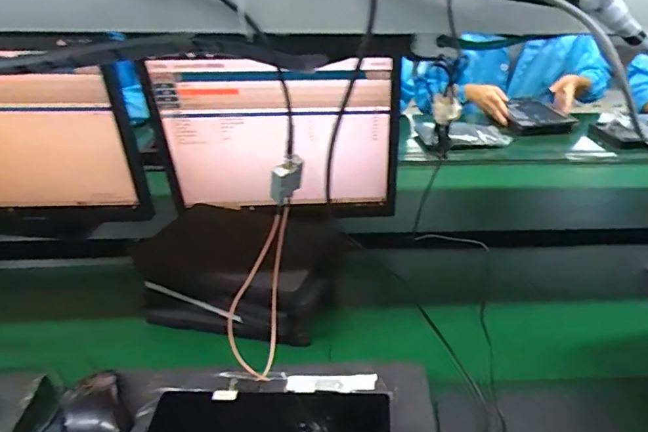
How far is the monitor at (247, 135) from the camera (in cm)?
72.8
